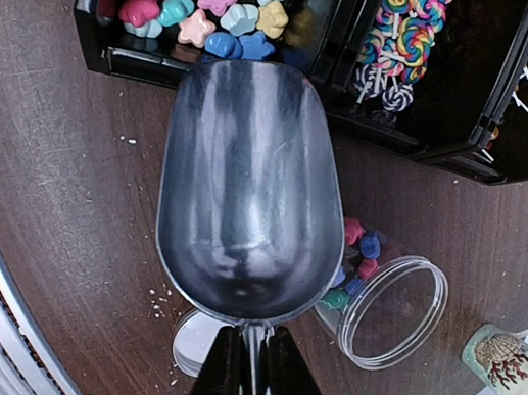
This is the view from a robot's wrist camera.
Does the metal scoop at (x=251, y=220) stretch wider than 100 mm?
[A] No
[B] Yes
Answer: A
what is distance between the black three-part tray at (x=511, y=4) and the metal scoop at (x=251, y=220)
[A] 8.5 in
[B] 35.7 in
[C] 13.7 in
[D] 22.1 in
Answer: A
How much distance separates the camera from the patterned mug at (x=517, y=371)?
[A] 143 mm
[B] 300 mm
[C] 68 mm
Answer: B
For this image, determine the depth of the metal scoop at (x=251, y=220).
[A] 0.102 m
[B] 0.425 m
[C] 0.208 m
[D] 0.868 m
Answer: A
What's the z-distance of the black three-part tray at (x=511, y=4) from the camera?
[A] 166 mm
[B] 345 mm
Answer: A
